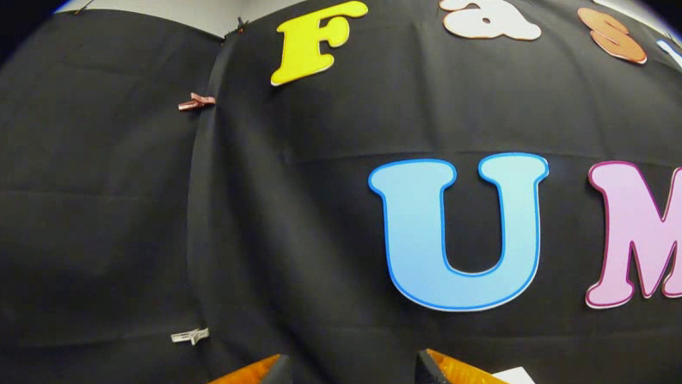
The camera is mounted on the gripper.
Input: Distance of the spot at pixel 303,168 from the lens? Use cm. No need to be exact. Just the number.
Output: 60
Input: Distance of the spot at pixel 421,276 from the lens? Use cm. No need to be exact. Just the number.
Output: 45
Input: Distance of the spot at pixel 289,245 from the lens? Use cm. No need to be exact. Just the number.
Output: 57
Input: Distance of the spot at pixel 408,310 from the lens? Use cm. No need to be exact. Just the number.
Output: 44
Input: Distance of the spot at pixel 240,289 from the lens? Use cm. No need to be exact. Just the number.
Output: 61
